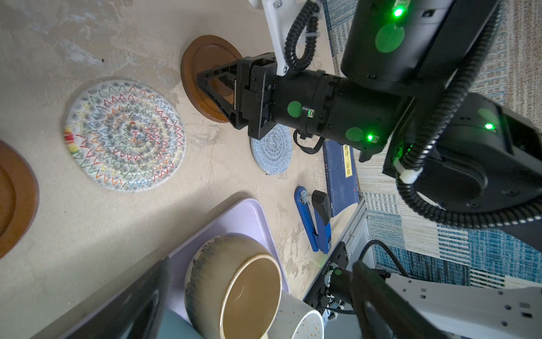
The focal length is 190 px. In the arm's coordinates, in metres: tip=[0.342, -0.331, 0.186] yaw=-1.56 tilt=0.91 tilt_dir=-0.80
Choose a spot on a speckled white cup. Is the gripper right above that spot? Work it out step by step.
Speckled white cup: at (298, 323)
Going straight down, the gripper lands at: (163, 225)
Offset right in the picture ≈ 0.130 m
Offset up in the picture ≈ -0.112 m
Picture right, in the arm's axes = (cos(yaw), sin(yaw)) = (cos(-1.56), sin(-1.56)) = (0.011, -1.000)
Picture up, in the arm's axes = (-sin(yaw), cos(yaw)) = (1.000, 0.011)
Move = offset right × picture right + offset up × picture up = 0.130 × (0.011, -1.000) + (-0.112) × (1.000, 0.011) = (-0.111, -0.131) m
New position = tip + move = (0.342, -0.331) + (-0.111, -0.131) = (0.231, -0.462) m
Distance to move = √((-0.111)² + (-0.131)²) = 0.172 m
Lined up (within 0.02 m)? 0.172 ≥ 0.02, so no
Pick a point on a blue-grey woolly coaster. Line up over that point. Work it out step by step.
Blue-grey woolly coaster: at (271, 150)
Going straight down, the gripper lands at: (163, 225)
Offset right in the picture ≈ 0.166 m
Offset up in the picture ≈ 0.099 m
Picture right, in the arm's axes = (cos(yaw), sin(yaw)) = (cos(-1.56), sin(-1.56)) = (0.011, -1.000)
Picture up, in the arm's axes = (-sin(yaw), cos(yaw)) = (1.000, 0.011)
Move = offset right × picture right + offset up × picture up = 0.166 × (0.011, -1.000) + 0.099 × (1.000, 0.011) = (0.101, -0.165) m
New position = tip + move = (0.342, -0.331) + (0.101, -0.165) = (0.443, -0.496) m
Distance to move = √(0.101² + (-0.165)²) = 0.193 m
Already lined up (within 0.02 m)? 0.193 ≥ 0.02, so no
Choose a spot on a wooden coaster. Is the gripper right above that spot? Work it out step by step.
Wooden coaster: at (209, 52)
Going straight down, the gripper lands at: (163, 225)
Offset right in the picture ≈ 0.040 m
Offset up in the picture ≈ 0.205 m
Picture right, in the arm's axes = (cos(yaw), sin(yaw)) = (cos(-1.56), sin(-1.56)) = (0.011, -1.000)
Picture up, in the arm's axes = (-sin(yaw), cos(yaw)) = (1.000, 0.011)
Move = offset right × picture right + offset up × picture up = 0.040 × (0.011, -1.000) + 0.205 × (1.000, 0.011) = (0.205, -0.038) m
New position = tip + move = (0.342, -0.331) + (0.205, -0.038) = (0.547, -0.369) m
Distance to move = √(0.205² + (-0.038)²) = 0.208 m
Lined up (within 0.02 m)? 0.208 ≥ 0.02, so no
